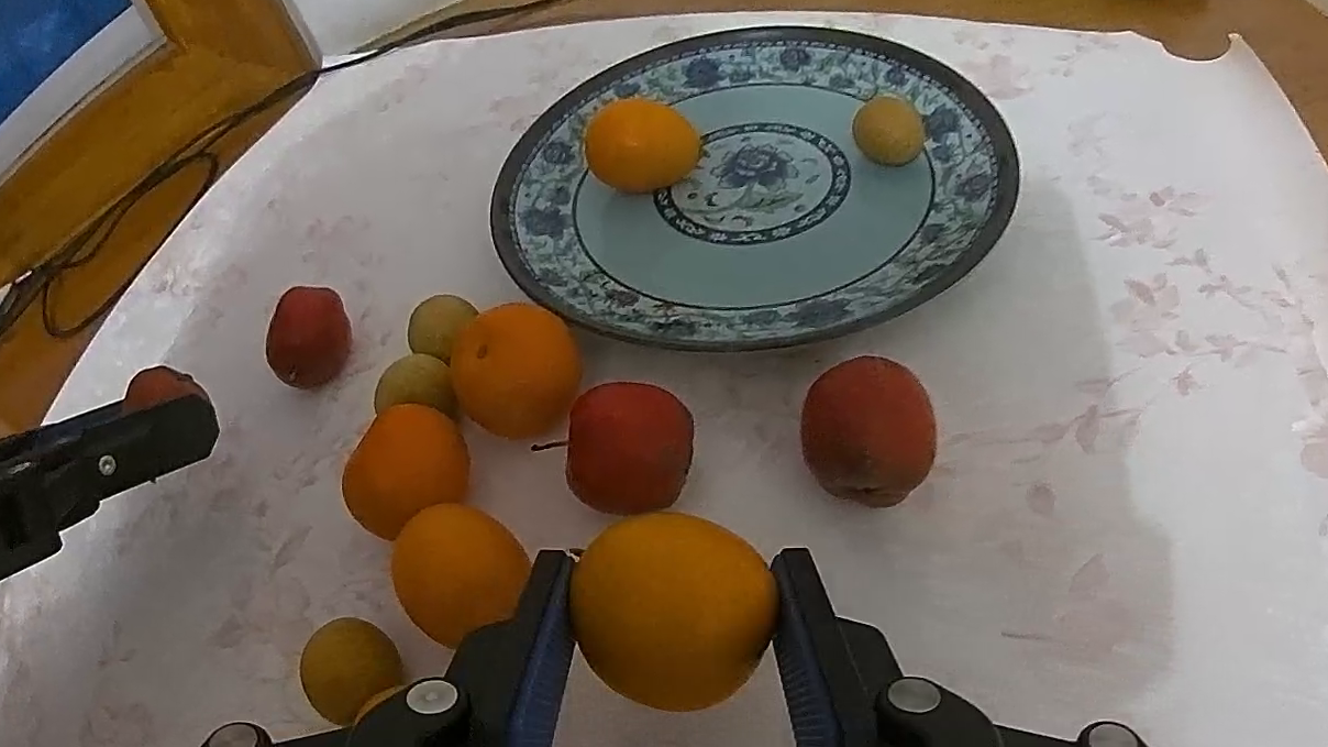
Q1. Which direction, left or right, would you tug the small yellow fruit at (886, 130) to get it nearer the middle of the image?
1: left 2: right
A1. 1

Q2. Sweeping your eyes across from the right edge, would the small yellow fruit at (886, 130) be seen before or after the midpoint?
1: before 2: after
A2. 1

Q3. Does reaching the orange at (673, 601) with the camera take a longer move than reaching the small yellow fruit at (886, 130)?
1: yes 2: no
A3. 2

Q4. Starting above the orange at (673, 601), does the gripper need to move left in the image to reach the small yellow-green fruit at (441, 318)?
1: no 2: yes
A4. 2

